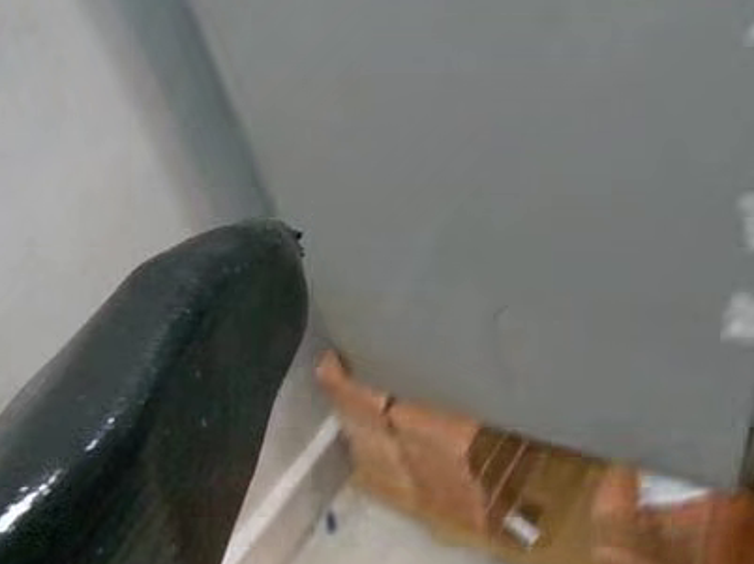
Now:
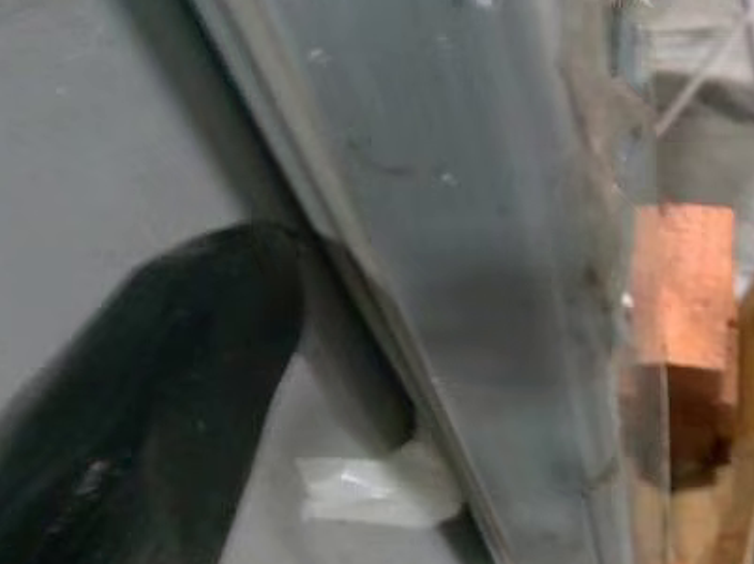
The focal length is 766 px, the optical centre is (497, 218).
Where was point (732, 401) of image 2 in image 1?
out of view
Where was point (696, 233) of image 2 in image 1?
out of view
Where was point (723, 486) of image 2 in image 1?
out of view
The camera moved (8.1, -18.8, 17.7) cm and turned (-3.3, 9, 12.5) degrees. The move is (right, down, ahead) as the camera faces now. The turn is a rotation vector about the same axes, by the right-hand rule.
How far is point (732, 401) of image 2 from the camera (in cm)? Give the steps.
Match in image 1: out of view, so can't triangulate
Depth ~ 76.8 cm
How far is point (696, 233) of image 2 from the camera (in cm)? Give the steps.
Match in image 1: out of view, so can't triangulate
Depth ~ 82.2 cm
